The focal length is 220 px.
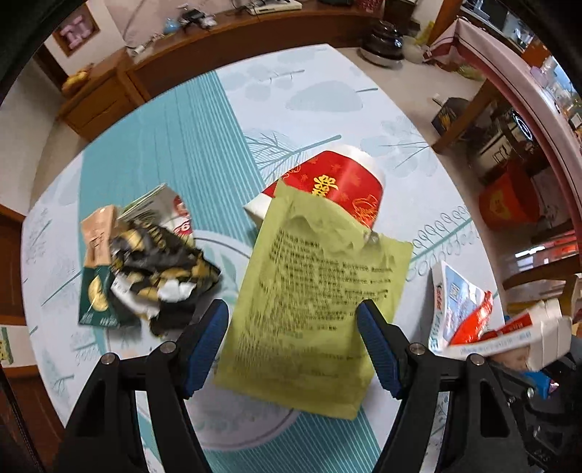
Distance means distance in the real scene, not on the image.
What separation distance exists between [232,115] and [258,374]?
23.6 centimetres

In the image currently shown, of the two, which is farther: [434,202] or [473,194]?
[473,194]

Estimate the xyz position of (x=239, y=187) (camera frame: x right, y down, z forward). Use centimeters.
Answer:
(-4.2, -5.0, 18.1)

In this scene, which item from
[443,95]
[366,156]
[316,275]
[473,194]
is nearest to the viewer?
[316,275]

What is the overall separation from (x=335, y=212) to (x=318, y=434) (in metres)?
0.177

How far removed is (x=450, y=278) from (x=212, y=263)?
189mm

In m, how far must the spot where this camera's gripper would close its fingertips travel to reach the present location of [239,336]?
0.040

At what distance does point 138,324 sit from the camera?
15.7 cm

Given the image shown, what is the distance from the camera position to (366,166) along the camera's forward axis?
0.419ft

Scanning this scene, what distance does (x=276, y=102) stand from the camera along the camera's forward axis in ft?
0.661

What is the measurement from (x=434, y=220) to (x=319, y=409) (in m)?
0.187

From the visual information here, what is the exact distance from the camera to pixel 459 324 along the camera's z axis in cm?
13.6

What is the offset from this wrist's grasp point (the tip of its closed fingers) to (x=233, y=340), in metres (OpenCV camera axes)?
(-0.037, 0.027, 0.006)

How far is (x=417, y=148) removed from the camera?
18.8 cm

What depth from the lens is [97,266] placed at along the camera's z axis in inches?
5.20

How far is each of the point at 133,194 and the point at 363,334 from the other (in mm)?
235

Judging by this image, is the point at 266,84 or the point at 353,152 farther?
the point at 266,84

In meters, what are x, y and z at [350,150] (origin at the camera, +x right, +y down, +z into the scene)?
(0.039, -0.062, 0.131)

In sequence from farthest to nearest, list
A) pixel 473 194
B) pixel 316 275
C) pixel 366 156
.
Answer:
1. pixel 473 194
2. pixel 366 156
3. pixel 316 275

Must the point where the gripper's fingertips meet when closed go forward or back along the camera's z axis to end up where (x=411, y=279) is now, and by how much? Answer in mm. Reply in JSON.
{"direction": "forward", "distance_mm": 31}

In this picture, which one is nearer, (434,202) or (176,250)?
(176,250)

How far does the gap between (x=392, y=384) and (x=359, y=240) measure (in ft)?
0.221

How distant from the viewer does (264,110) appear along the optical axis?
0.199 meters

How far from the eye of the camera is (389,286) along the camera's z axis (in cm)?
12.2

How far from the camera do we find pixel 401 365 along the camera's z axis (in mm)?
68

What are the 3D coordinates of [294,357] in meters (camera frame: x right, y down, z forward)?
(0.003, 0.066, 0.123)

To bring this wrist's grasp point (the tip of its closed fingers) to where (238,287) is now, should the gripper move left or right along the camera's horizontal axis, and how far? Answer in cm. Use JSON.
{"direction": "left", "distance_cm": 3.9}
